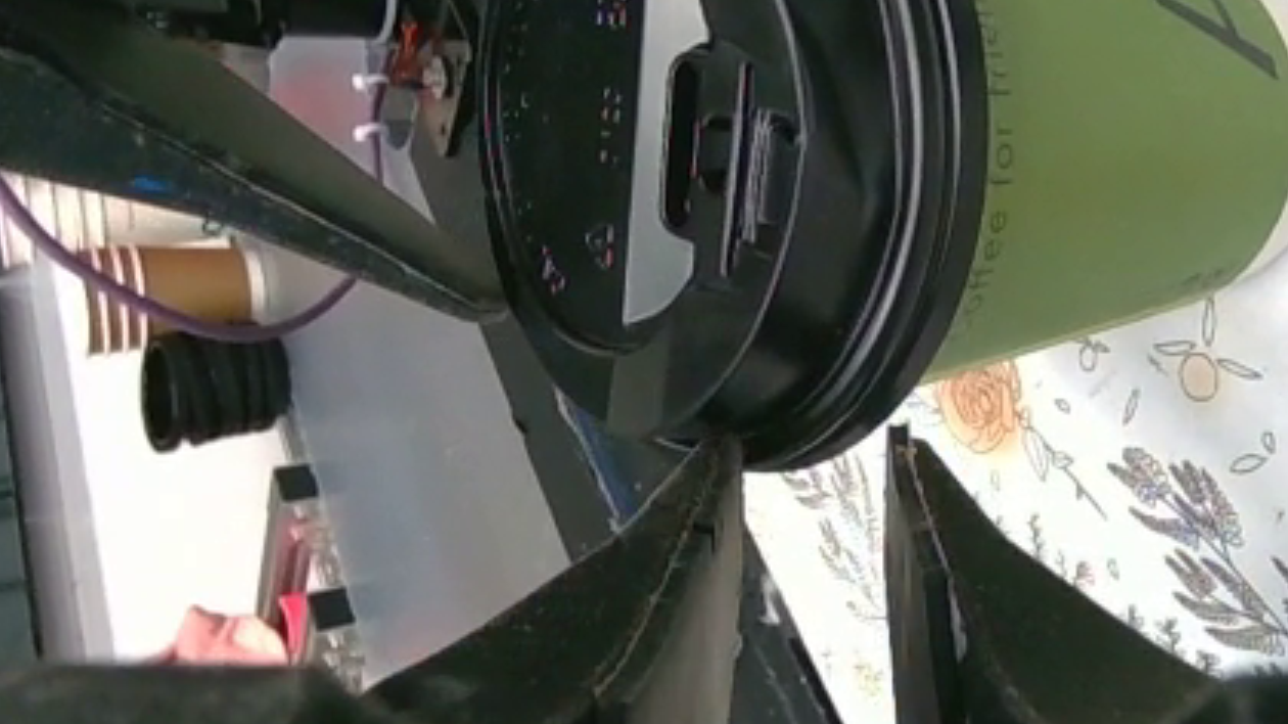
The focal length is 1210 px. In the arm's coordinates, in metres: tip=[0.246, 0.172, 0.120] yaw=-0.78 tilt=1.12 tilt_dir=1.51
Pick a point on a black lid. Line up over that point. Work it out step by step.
Black lid: pixel (737, 65)
Spot straight below the gripper: (811, 465)
Offset right in the picture ≈ 0.004 m
Offset up in the picture ≈ 0.047 m
Picture right, in the arm's axes = (cos(yaw), sin(yaw)) = (cos(-0.78), sin(-0.78)) = (0.711, -0.703)
Picture up, in the arm's axes = (-sin(yaw), cos(yaw)) = (0.703, 0.711)
Move = offset right × picture right + offset up × picture up = 0.004 × (0.711, -0.703) + 0.047 × (0.703, 0.711) = (0.036, 0.031) m
New position = tip + move = (0.246, 0.172) + (0.036, 0.031) = (0.282, 0.203) m
Length of the move = √(0.036² + 0.031²) = 0.048 m
Lined up before the move (within 0.02 m)? 0.048 ≥ 0.02, so no
